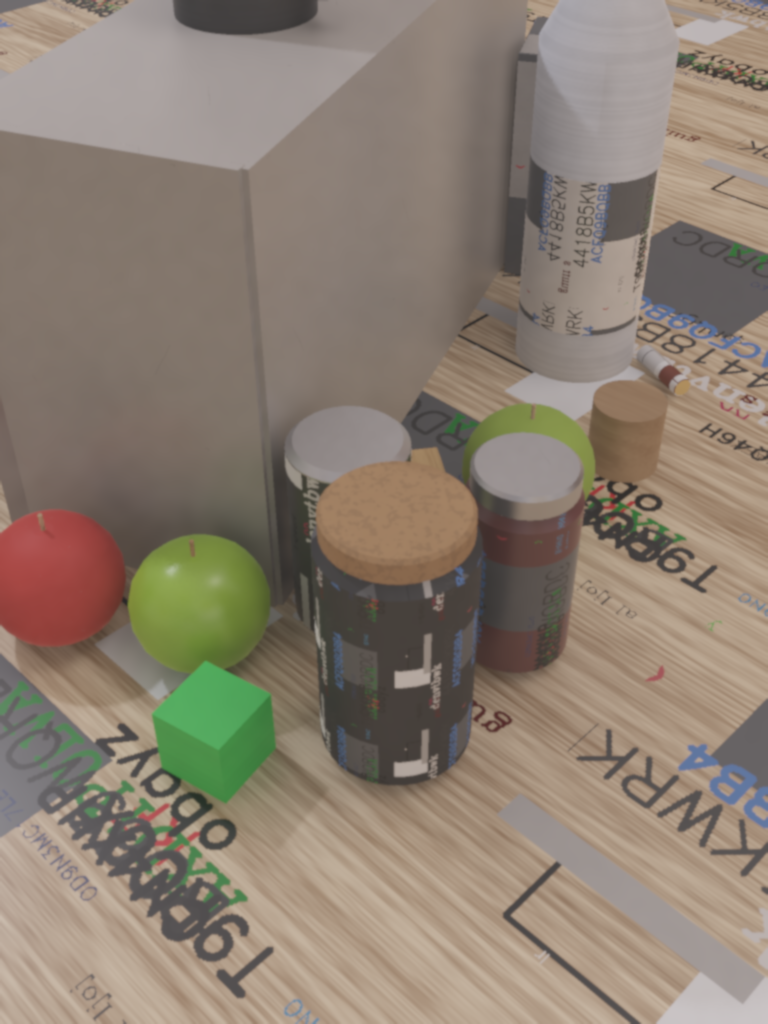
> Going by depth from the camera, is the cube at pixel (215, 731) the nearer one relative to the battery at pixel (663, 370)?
yes
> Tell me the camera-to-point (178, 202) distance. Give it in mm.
Depth: 561 mm.
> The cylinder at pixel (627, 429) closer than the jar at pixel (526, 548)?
no
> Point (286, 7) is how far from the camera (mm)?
About 673 mm from the camera.
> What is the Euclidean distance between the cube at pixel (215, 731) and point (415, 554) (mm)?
Looks like 146 mm.
